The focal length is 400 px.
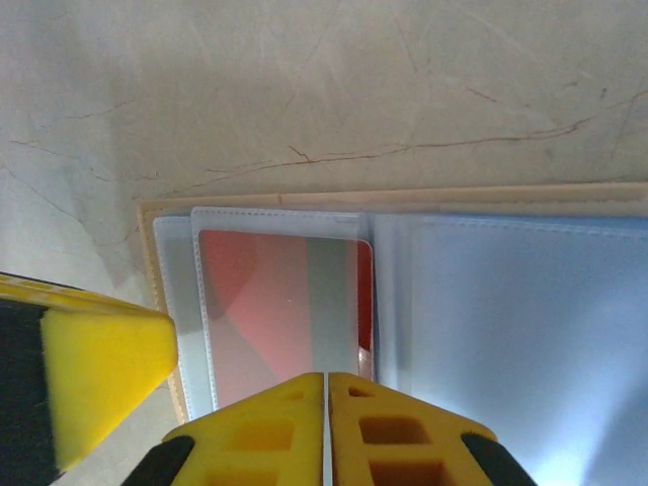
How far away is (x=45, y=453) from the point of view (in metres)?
0.082

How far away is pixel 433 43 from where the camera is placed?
0.278ft

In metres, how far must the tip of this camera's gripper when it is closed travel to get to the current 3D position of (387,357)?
0.023

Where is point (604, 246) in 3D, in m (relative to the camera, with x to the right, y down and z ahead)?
(0.056, 0.000, 0.078)

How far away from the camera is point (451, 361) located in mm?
99

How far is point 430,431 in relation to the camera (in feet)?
0.211

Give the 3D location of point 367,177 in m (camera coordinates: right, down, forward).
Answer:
(0.012, -0.017, 0.100)

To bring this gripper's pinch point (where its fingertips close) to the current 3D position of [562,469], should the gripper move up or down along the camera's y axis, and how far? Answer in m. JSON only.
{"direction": "down", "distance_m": 0.018}

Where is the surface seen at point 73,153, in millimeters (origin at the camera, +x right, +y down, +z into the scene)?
(-98, -36, 157)

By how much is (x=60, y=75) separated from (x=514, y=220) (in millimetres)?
164

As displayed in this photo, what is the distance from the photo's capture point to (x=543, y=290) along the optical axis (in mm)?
85

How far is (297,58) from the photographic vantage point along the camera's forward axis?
0.101 meters

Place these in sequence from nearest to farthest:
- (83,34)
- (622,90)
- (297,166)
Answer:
(622,90) → (297,166) → (83,34)

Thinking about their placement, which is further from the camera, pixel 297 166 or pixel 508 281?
pixel 297 166

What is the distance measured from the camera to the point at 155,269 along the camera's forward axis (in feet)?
0.489

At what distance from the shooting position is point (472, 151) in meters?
0.086

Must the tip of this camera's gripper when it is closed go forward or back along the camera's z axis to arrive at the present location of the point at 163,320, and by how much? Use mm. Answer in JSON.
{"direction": "forward", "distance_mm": 18}

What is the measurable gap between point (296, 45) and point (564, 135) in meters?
0.065

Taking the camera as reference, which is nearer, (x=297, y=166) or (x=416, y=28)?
(x=416, y=28)

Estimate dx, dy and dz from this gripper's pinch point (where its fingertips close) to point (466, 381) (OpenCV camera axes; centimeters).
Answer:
(3.5, -0.1, 0.6)

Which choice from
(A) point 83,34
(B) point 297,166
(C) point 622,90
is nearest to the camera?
(C) point 622,90

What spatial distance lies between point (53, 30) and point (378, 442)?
0.173 meters

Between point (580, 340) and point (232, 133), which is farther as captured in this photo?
point (232, 133)

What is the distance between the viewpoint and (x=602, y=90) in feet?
0.239

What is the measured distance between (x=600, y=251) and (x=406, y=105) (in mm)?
50

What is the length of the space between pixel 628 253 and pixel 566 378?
3.0 centimetres

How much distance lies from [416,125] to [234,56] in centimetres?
5.6
